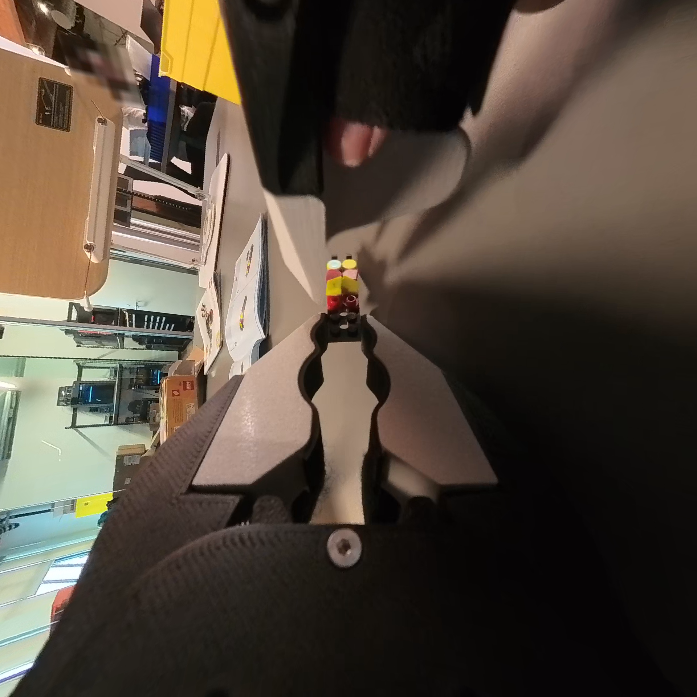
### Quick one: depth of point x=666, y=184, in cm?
Approximately 6.9 cm.

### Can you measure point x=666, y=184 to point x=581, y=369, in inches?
Approximately 1.8 in.

